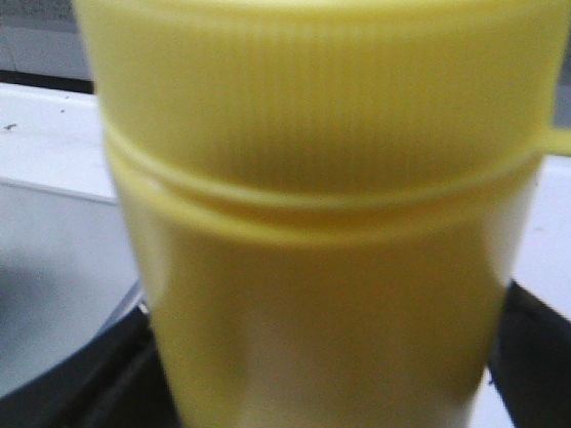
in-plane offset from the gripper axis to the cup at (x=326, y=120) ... left 0.1 in; up 1.6 in
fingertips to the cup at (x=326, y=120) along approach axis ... 1.3 in
